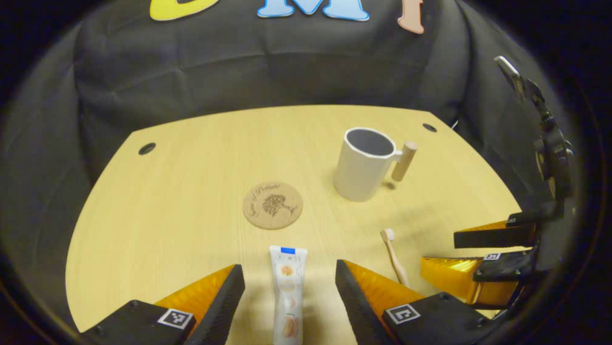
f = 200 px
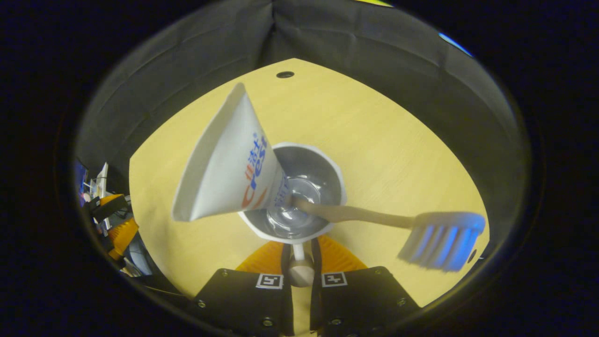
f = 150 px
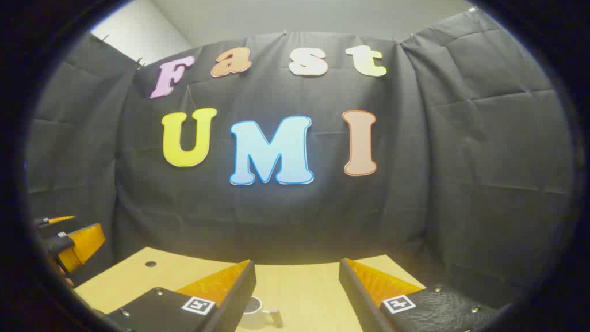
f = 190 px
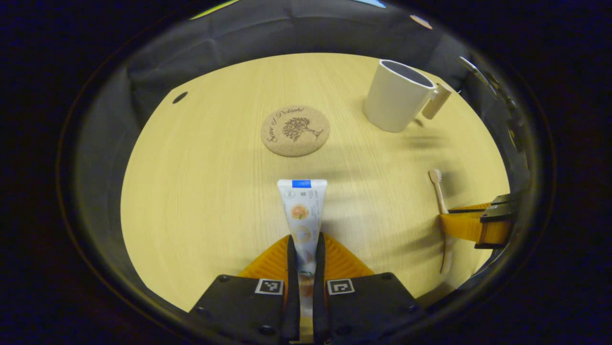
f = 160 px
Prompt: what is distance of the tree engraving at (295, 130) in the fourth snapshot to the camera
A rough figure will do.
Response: It's roughly 0.20 meters from the lens.

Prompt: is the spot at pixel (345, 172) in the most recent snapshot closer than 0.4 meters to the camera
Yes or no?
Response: Yes

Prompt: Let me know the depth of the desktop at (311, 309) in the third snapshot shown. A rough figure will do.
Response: The depth is 0.35 meters.

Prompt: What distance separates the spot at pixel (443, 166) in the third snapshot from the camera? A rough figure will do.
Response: The camera is 0.67 meters from the spot at pixel (443, 166) in the third snapshot.

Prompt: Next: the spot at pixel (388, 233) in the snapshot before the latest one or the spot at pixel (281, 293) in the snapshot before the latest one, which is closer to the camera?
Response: That's the spot at pixel (281, 293) in the snapshot before the latest one.

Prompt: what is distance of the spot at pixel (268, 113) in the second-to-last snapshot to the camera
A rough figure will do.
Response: The depth is 0.79 meters.

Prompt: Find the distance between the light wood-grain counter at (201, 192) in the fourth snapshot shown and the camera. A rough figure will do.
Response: Looks like 0.17 meters.

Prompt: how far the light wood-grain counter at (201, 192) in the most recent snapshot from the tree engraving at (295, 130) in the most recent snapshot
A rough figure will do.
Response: About 0.16 meters apart.

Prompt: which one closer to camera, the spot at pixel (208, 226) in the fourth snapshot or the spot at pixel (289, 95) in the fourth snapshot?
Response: The spot at pixel (208, 226) in the fourth snapshot is closer.

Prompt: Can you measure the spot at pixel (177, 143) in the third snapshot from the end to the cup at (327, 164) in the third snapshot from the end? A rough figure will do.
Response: ~0.36 meters

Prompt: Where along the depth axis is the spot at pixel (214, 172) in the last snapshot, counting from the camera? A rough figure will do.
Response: 0.18 meters.

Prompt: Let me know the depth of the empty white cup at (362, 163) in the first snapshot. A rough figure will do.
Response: Somewhere near 0.27 meters.

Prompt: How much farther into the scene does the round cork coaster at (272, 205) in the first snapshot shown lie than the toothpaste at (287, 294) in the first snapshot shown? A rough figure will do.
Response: Depth difference is 0.12 meters.

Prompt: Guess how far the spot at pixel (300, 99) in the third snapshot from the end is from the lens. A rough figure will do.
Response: I'd say 0.29 meters.

